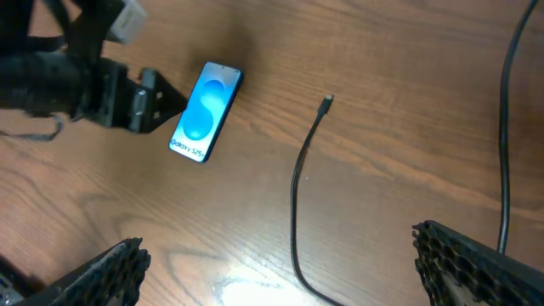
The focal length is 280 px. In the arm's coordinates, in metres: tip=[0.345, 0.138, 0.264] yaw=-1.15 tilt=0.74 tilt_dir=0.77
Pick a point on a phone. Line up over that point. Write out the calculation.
Phone: pixel (216, 88)
Spot straight below the gripper: (333, 232)
Offset right in the image ≈ -0.166 m
Offset up in the image ≈ 0.212 m
Image right, in the arm's axes = (cos(yaw), sin(yaw)) = (cos(-1.15), sin(-1.15)) = (0.408, -0.913)
Image up, in the arm's axes = (-sin(yaw), cos(yaw)) = (0.913, 0.408)
Move = offset right × image right + offset up × image up = -0.166 × (0.408, -0.913) + 0.212 × (0.913, 0.408) = (0.126, 0.238) m
Target = tip + move = (0.345, 0.138) + (0.126, 0.238) = (0.471, 0.376) m
Length of the move = √(0.126² + 0.238²) = 0.269 m
Lined up before the move (within 0.02 m)? 0.269 ≥ 0.02, so no
